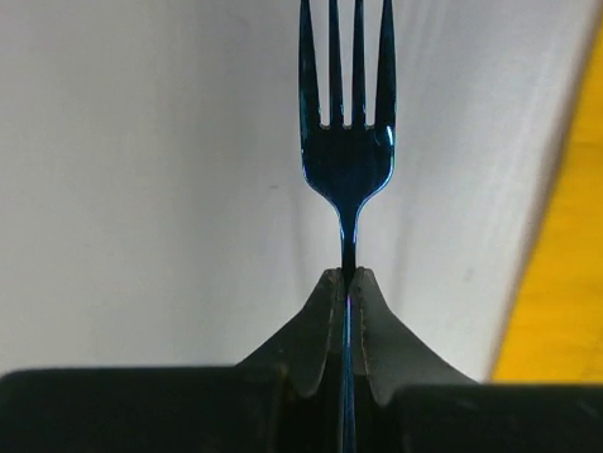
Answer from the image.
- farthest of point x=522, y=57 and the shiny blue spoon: shiny blue spoon not visible
- blue fork in frame: yes
